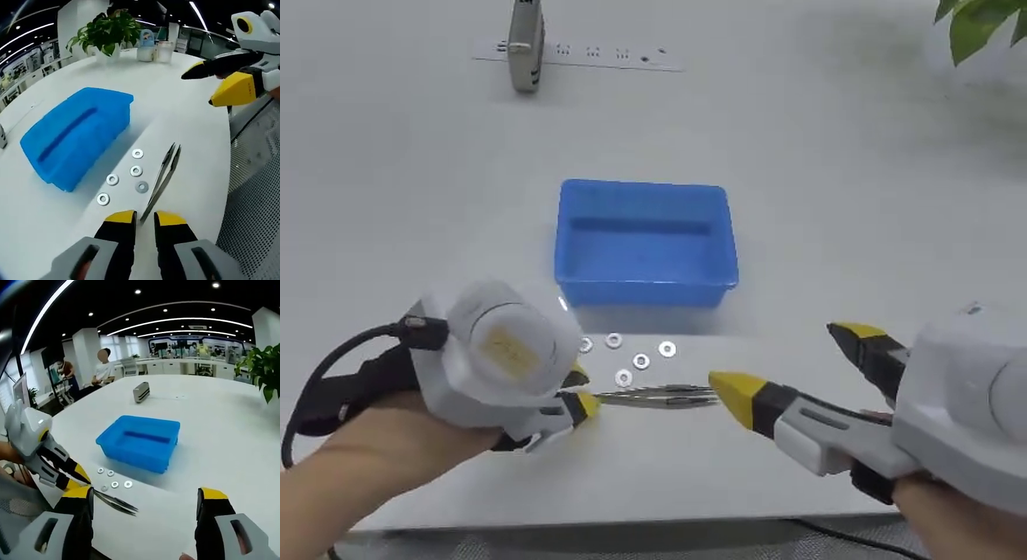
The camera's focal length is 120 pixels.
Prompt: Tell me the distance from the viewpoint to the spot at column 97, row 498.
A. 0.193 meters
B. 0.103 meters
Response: A.

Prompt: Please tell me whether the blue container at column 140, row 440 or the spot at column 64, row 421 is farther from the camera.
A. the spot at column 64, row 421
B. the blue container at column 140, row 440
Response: A.

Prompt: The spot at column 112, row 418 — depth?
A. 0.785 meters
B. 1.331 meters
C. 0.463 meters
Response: C.

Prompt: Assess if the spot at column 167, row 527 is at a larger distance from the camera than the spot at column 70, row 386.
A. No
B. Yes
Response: A.

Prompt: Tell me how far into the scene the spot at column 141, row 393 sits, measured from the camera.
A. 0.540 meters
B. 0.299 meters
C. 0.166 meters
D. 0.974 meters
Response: A.

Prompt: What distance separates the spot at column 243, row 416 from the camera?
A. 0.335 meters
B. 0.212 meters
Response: A.

